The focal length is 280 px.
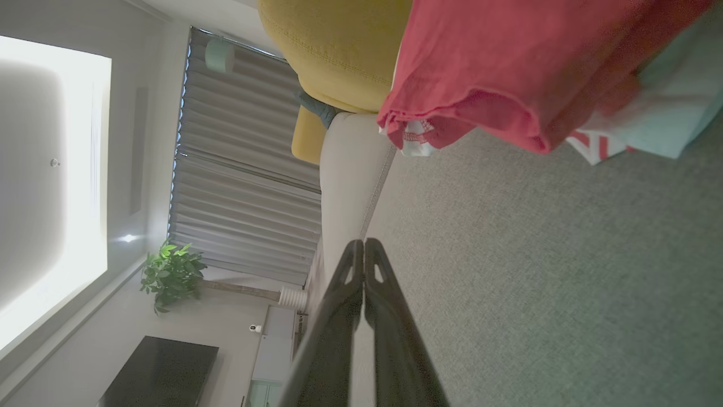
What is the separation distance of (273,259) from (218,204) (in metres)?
1.11

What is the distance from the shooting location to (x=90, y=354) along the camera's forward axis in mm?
2378

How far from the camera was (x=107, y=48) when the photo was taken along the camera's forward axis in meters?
2.36

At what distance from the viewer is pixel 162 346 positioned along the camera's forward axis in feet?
8.67

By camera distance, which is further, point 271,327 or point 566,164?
point 271,327

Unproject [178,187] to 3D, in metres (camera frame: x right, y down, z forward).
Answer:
(-2.480, -0.514, 3.712)

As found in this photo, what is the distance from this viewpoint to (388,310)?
0.07 metres

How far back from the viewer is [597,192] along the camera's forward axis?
5.01 inches

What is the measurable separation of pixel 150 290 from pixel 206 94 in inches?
95.60

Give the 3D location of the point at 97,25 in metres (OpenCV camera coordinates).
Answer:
(-2.191, -1.658, 2.152)

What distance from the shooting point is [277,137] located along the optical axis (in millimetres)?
3678

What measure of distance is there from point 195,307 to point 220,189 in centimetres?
156.1

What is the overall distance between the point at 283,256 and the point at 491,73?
441.5cm

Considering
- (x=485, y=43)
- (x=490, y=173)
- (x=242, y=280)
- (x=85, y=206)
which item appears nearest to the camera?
(x=485, y=43)

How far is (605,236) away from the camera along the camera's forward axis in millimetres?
121

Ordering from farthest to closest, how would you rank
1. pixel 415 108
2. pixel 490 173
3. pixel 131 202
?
1. pixel 131 202
2. pixel 490 173
3. pixel 415 108

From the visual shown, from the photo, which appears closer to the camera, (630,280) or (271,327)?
(630,280)

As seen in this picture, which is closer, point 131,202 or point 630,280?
point 630,280

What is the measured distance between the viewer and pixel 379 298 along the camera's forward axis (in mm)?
74

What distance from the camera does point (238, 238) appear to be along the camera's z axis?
13.338ft

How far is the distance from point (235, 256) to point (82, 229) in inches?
71.85

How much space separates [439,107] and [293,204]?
4050mm

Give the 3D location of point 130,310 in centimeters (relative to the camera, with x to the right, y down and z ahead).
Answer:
(-250.4, 91.3, 292.6)
